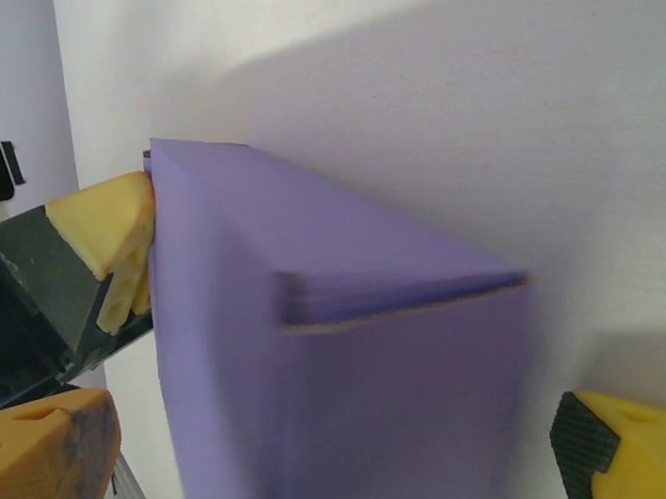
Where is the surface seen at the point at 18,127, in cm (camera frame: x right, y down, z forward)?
(-37.9, -14.7, 58.0)

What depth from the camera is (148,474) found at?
50.2cm

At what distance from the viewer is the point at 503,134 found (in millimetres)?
104

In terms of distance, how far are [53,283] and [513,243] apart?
6.39 inches

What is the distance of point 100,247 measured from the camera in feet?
0.58

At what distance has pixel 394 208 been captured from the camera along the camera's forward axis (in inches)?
5.34

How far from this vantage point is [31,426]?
76 mm

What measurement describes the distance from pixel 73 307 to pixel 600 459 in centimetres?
17.3

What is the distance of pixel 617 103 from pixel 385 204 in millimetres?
65

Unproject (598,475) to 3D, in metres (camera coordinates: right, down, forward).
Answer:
(0.044, 0.037, 0.081)

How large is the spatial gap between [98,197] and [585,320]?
166mm

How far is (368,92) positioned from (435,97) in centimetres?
2.6

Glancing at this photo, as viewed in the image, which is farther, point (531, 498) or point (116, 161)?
point (116, 161)

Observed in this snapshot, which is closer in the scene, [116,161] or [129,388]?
[116,161]

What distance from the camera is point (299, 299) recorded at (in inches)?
2.88

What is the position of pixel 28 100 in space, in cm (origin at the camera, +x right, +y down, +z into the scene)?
(-37.2, -18.1, 58.6)

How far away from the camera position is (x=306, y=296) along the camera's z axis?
73 millimetres

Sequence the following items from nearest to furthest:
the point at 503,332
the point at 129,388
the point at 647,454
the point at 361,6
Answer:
the point at 647,454 < the point at 503,332 < the point at 361,6 < the point at 129,388

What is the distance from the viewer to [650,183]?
82 millimetres

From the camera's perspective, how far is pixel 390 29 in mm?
125

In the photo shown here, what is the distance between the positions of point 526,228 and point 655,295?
2.7 centimetres

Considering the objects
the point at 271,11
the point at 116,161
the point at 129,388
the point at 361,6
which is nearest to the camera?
the point at 361,6

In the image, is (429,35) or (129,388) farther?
(129,388)
